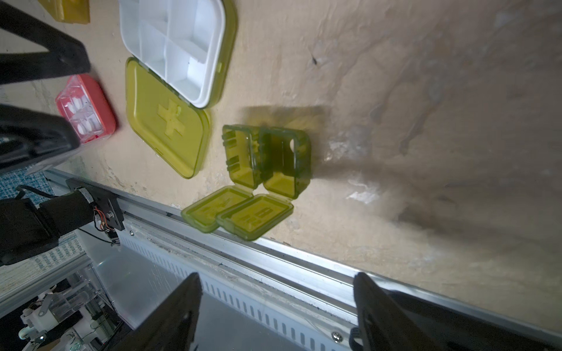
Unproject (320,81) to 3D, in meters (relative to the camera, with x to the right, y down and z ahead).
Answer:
(0.024, -0.050, 0.113)

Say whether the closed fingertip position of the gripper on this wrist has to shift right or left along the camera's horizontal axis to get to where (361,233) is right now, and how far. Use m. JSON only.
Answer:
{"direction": "right", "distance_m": 0.056}

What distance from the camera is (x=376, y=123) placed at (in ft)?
0.352

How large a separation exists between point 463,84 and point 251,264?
214 mm

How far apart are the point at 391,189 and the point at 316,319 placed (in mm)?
149

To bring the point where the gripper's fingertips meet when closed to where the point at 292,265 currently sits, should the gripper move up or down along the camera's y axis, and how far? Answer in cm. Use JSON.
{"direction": "down", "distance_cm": 2.8}

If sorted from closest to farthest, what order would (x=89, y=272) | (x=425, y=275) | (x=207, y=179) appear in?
(x=425, y=275) → (x=207, y=179) → (x=89, y=272)

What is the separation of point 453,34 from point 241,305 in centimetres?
29.8

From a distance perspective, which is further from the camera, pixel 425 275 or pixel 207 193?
pixel 207 193

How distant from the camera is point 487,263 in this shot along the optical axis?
0.344ft

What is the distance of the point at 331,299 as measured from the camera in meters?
0.173

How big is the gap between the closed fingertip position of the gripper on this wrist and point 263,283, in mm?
136

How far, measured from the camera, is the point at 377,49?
96 millimetres

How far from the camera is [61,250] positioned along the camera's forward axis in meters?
0.592

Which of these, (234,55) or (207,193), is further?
(207,193)

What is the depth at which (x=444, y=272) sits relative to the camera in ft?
0.385

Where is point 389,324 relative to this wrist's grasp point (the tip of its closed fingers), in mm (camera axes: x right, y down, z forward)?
(37, -3, -28)

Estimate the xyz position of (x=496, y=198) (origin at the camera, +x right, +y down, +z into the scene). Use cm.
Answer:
(10.4, 1.1, 9.4)

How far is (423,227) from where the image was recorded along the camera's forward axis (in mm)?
114

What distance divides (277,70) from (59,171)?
0.604 m

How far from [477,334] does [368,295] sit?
0.327 feet

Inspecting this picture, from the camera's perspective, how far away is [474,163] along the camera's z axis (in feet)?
0.306

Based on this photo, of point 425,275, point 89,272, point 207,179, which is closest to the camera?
point 425,275

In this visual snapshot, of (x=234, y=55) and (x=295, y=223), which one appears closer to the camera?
(x=234, y=55)

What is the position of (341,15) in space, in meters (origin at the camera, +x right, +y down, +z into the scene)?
(0.032, -0.073, 0.098)

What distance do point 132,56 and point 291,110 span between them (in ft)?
0.553

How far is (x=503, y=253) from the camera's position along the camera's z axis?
3.93 inches
